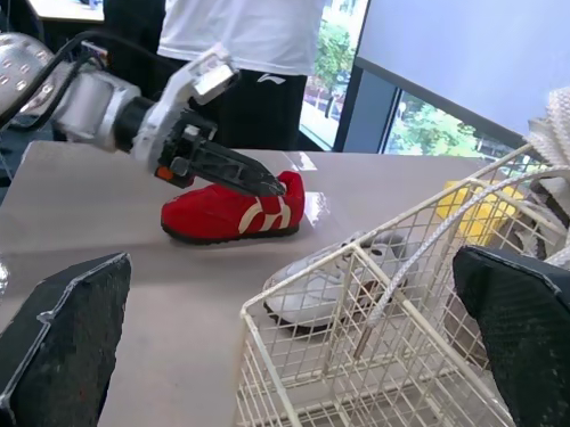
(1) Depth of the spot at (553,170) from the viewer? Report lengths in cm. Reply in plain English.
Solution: Estimated at 19.7 cm.
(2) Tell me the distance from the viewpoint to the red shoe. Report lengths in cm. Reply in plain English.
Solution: Around 43.7 cm.
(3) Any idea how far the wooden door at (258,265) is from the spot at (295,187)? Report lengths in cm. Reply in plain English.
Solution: I don't see the wooden door anywhere in the frame.
